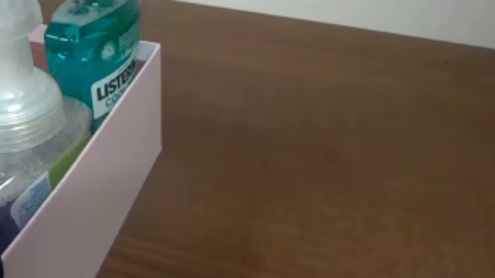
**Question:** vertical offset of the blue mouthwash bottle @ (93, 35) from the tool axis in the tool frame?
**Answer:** It's 2.3 cm down.

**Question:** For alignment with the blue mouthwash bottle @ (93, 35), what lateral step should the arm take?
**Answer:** Close to 7.8 cm to the left.

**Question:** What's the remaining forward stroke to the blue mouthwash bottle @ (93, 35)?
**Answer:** About 17.7 cm.

